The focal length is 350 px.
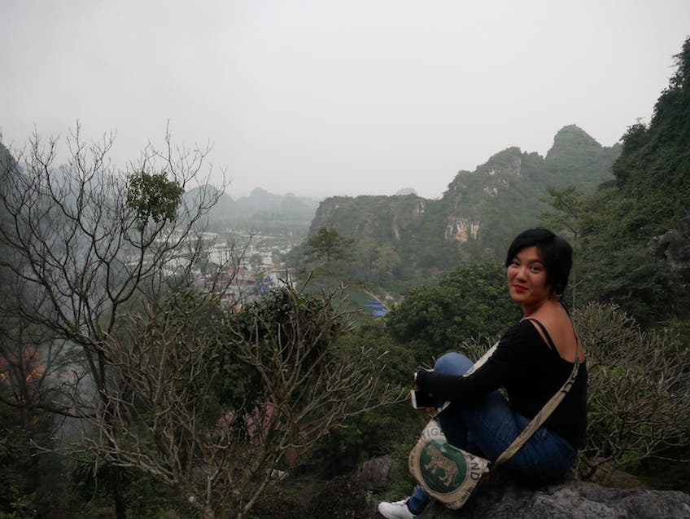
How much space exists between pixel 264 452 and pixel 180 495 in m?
5.07

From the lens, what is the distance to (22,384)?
697cm

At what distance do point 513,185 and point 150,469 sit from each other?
62.1 m

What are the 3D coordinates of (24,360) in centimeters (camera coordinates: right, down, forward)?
(-790, 248, 866)

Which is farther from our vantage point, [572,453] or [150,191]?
[150,191]

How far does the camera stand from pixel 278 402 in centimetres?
250

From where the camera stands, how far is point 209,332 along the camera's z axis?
443 centimetres

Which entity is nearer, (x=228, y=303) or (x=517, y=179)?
(x=228, y=303)

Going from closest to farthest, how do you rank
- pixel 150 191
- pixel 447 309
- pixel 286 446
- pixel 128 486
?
pixel 286 446 < pixel 150 191 < pixel 128 486 < pixel 447 309

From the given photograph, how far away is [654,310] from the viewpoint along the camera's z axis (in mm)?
10406

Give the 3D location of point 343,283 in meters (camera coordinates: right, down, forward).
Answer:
(-0.01, 0.22, 3.26)

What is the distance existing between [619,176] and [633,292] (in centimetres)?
1498

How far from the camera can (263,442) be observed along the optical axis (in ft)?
9.10

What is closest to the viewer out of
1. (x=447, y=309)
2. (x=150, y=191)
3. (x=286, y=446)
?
(x=286, y=446)

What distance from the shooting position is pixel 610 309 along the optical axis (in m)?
5.46

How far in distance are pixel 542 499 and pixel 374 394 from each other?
740 cm

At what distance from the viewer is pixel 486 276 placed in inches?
695

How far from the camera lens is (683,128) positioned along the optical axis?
17281 millimetres

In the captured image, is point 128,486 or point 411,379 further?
point 411,379

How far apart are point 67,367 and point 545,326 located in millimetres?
19926

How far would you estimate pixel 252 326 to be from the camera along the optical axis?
13.0 ft

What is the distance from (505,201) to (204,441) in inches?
2224

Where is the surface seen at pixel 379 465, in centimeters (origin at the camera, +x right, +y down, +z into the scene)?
(63, 377, 645)
